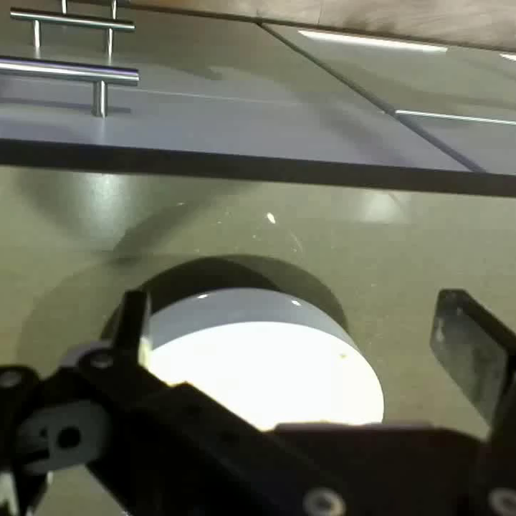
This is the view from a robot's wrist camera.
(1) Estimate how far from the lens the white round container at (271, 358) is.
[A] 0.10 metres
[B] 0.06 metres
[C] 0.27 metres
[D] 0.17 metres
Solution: [C]
